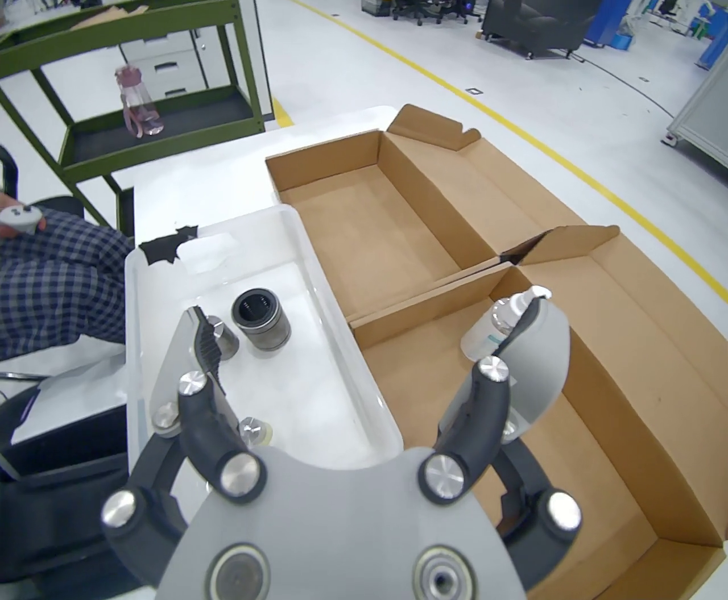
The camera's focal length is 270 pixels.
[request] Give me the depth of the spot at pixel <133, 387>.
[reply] 0.224 metres
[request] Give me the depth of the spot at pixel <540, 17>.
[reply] 2.430 metres
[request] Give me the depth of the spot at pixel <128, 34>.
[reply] 0.613 metres
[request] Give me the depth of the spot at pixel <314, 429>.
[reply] 0.294 metres
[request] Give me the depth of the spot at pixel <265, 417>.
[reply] 0.301 metres
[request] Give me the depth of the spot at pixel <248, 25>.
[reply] 1.413 metres
